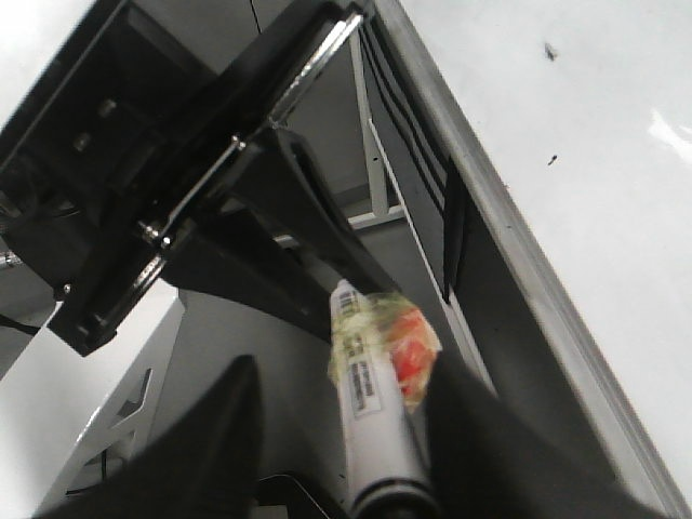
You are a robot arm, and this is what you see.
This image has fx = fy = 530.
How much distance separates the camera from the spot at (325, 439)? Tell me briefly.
116.0cm from the camera.
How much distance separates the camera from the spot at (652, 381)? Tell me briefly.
21.9cm from the camera.
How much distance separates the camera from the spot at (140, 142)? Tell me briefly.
15.1cm from the camera.
